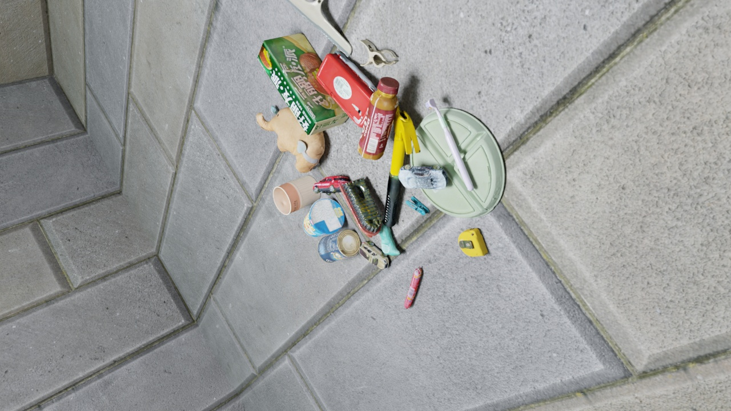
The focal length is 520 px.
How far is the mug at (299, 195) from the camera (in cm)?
145.9
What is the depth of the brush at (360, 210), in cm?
126.8
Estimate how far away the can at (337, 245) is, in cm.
141.2
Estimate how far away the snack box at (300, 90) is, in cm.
122.9
